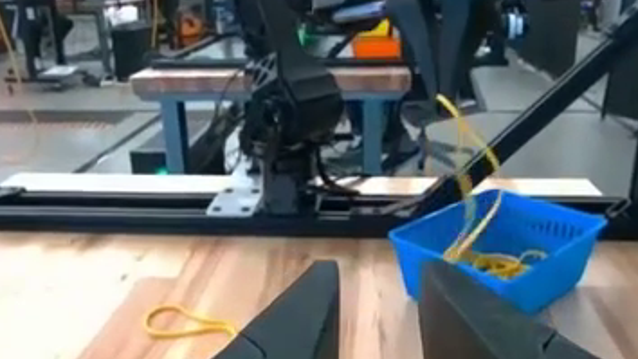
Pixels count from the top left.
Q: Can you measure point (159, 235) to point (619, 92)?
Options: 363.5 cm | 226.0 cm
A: 363.5 cm
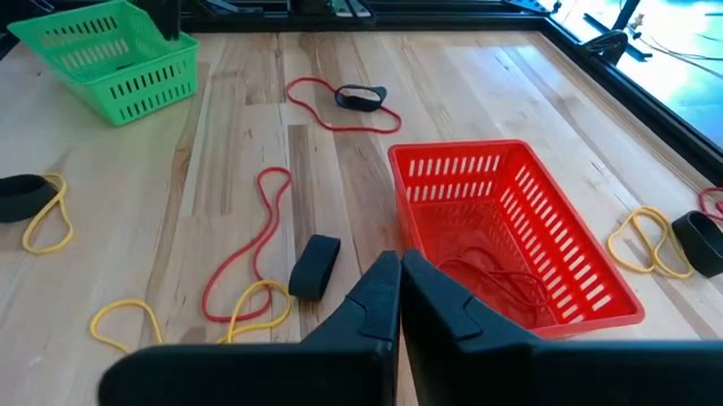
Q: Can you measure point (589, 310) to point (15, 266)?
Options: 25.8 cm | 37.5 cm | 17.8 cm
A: 37.5 cm
